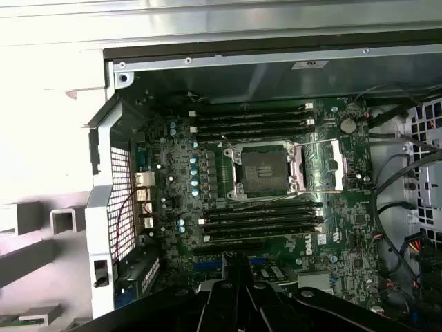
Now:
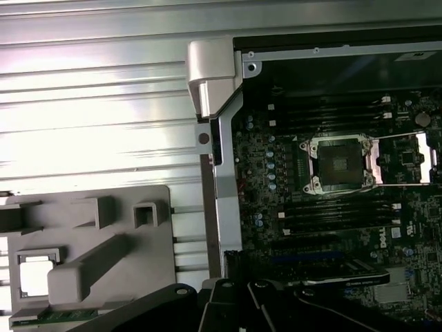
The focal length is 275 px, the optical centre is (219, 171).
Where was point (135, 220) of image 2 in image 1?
[54, 226]
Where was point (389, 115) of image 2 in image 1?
[312, 122]
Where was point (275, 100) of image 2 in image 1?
[198, 107]
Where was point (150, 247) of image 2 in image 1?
[78, 253]
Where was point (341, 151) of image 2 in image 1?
[266, 158]
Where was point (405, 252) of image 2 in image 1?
[330, 258]
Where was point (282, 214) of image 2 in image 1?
[202, 220]
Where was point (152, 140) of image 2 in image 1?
[81, 146]
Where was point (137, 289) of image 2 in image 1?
[63, 294]
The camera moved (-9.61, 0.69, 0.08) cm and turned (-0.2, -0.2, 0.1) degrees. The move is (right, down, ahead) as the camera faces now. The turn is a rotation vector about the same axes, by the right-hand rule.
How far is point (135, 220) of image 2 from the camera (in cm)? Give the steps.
In image 1: (54, 226)
Lens distortion: small
With the camera's turn undone = (54, 226) rotated by (0.2, 0.2, -0.1) degrees = (56, 225)
Disparity in x = 56 - 135 = -79 px
Pixels from centre = 56 - 219 = -163 px
Depth = (focal length * move right - pixels from centre * move ahead) / disparity = (275 * (-9.61) - (-163) * 0.08) / (-79) = (-2642.75 - (-13.04)) / (-79) = -2629.71 / (-79) = 33.3 cm
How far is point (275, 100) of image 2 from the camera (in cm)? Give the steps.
In image 1: (198, 107)
Lens distortion: small
With the camera's turn undone = (198, 107) rotated by (0.2, 0.2, -0.1) degrees = (199, 106)
Disparity in x = 199 - 275 = -76 px
Pixels from centre = 199 - 219 = -20 px
Depth = (focal length * move right - pixels from centre * move ahead) / disparity = (275 * (-9.61) - (-20) * 0.08) / (-76) = (-2642.75 - (-1.6)) / (-76) = -2641.15 / (-76) = 34.8 cm
